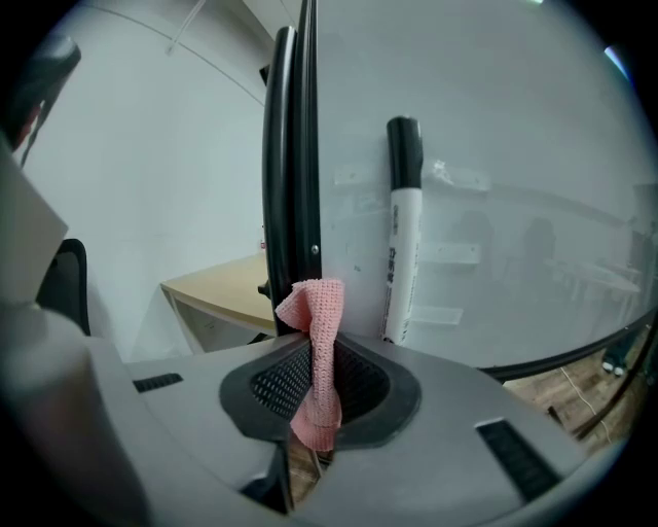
Query: The marker at (x=401, y=227) closer than the pink cloth at (x=324, y=304)? Format: JSON
Result: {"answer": true}
Query: Taking depth into account, what's the distance between the pink cloth at (x=324, y=304) and the marker at (x=401, y=227) in mm? Format: JSON
Result: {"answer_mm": 63}
Query: The spot at (x=261, y=354) and the spot at (x=266, y=330): which is further from the camera? Format: JSON
Result: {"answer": "spot at (x=266, y=330)"}
Query: Which of these two is further from the camera: the spot at (x=399, y=273), the spot at (x=222, y=257)? Format: JSON
Result: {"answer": "spot at (x=222, y=257)"}
Query: Under 2000 millimetres from the camera, the spot at (x=240, y=340)? Format: JSON
Result: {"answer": true}
Query: Let me know the depth of the spot at (x=294, y=156). [mm] Format: JSON
Result: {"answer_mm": 92}
Query: Give the depth of the spot at (x=188, y=233) relative to the camera. [mm] Format: JSON
Result: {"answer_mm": 673}
Query: how far the spot at (x=188, y=233) from the spot at (x=399, y=273)
[mm] Format: JSON
Result: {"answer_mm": 996}
